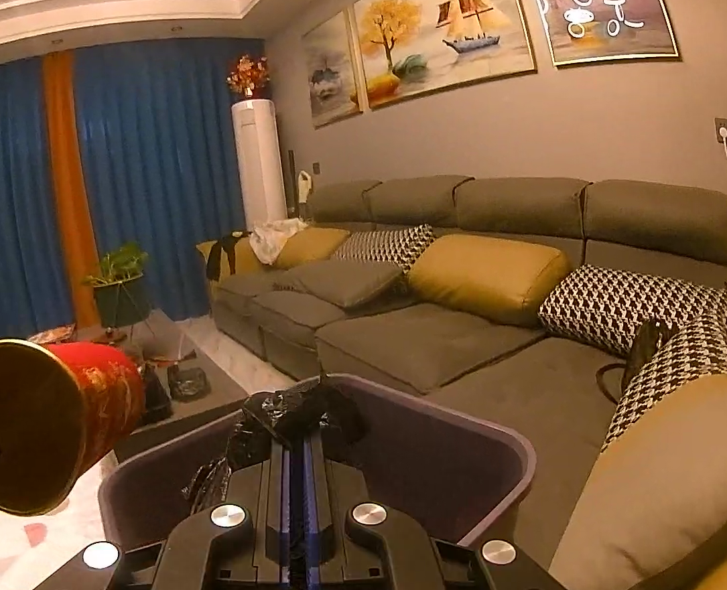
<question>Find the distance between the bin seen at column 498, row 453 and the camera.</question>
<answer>~23.4 centimetres</answer>
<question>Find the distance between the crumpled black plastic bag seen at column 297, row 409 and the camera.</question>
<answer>~11.6 centimetres</answer>
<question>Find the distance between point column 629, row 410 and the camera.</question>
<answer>~59.0 centimetres</answer>
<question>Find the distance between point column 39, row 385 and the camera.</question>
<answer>~12.2 centimetres</answer>
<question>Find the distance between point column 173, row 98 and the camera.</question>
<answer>~291.4 centimetres</answer>
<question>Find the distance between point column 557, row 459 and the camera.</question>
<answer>~67.7 centimetres</answer>
